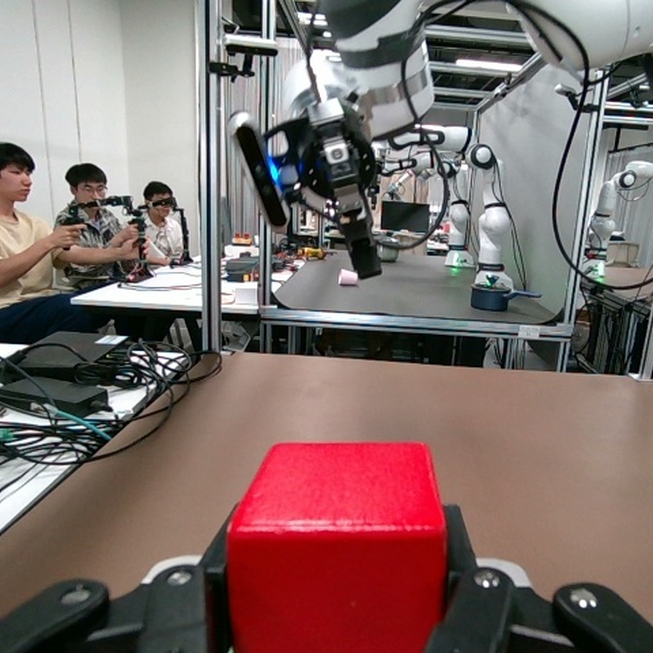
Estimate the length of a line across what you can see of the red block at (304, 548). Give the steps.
Actual size ≈ 4.9 cm
Endpoints: (227, 548), (445, 548)
Size in pixels = 445 - 227 = 218 px
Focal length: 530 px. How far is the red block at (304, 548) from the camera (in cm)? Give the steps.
Distance = focal length * actual size / size in pixels = 530 * 4.9 / 218 = 11.9 cm
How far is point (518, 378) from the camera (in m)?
1.40
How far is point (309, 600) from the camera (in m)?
0.12
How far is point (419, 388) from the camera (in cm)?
128.2
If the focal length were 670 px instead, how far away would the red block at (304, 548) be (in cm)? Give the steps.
Distance = focal length * actual size / size in pixels = 670 * 4.9 / 218 = 15.1 cm
